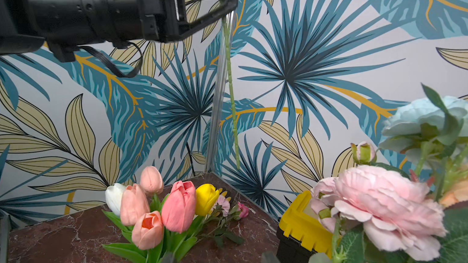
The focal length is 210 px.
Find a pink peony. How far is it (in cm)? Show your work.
Position in the image: (376, 197)
Edge pixels: (371, 241), (393, 171)
Size in pixels = √((393 - 371)² + (241 - 171)²) = 73 px
Physical size ≈ 5.2 cm
Depth = focal length × physical size / size in pixels = 210 × 5.2 / 73 = 15.0 cm
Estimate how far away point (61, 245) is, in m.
0.537
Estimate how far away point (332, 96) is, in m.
0.613
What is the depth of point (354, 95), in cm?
57.2
